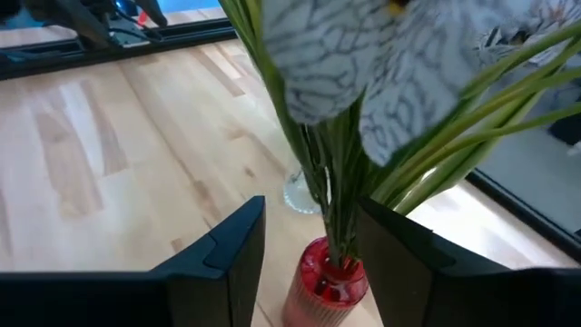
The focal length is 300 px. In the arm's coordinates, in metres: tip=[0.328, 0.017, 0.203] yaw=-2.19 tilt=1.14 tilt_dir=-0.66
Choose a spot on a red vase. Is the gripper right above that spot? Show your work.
Red vase: pixel (329, 278)
Going straight down, the gripper lands at: (317, 211)
Gap right in the image: about 0.024 m
Gap up in the image: about 0.015 m, after correcting for the viewing angle (in raw pixels, the point is below the landing spot)
Image right, in the arm's axes = (cos(yaw), sin(yaw)) = (cos(-2.19), sin(-2.19)) = (-0.580, -0.814)
Image up, in the arm's axes = (-sin(yaw), cos(yaw)) = (0.814, -0.580)
Move = gap right * image right + gap up * image up = 0.024 * (-0.580, -0.814) + 0.015 * (0.814, -0.580) = (-0.002, -0.028) m
Target = tip + move = (0.328, 0.017) + (-0.002, -0.028) = (0.326, -0.011) m
Distance to move = sqrt((-0.002)^2 + (-0.028)^2) = 0.028 m
Lined up (within 0.02 m)? 0.028 >= 0.02, so no
